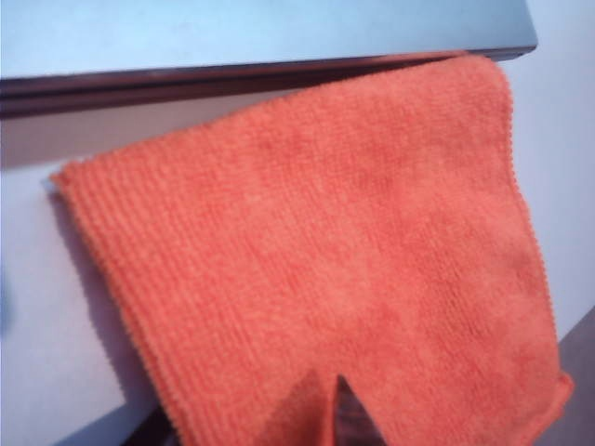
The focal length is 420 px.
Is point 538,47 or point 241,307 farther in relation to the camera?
point 538,47

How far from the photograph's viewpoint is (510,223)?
17.0 centimetres

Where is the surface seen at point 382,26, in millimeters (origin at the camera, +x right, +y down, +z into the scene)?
(26, -67, 144)

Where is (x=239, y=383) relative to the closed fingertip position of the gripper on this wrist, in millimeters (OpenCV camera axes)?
(-6, -1, 4)

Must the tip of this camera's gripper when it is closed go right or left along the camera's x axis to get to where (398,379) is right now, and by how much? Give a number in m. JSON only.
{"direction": "right", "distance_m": 0.038}

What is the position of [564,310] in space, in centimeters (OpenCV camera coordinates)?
(13.2, 4.4, 21.6)

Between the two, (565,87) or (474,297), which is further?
(565,87)

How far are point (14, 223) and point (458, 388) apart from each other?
0.138 meters

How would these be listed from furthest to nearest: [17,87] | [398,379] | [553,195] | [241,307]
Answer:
1. [553,195]
2. [398,379]
3. [241,307]
4. [17,87]

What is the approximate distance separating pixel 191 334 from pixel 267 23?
8.5cm

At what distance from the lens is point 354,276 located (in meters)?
0.128

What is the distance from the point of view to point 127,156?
98 mm

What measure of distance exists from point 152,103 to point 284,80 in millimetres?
39

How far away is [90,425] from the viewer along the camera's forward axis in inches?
3.70

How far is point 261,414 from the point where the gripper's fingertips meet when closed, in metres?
0.009

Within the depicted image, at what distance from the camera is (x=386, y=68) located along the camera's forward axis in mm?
149

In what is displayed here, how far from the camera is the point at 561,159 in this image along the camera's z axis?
0.241 metres

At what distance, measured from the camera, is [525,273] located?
17.1cm

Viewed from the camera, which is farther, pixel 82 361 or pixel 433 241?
pixel 433 241

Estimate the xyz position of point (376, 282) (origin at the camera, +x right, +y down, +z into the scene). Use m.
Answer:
(0.023, 0.019, 0.133)

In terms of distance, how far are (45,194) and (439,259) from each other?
4.79 inches

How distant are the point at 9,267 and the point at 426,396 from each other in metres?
0.121

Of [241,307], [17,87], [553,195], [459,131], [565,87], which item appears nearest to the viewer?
[17,87]

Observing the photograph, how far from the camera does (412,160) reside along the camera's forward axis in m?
0.146

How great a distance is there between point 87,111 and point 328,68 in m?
0.069

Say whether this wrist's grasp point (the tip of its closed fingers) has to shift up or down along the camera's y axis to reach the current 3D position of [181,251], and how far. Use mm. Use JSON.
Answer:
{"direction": "up", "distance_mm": 32}

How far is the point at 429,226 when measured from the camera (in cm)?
15.0
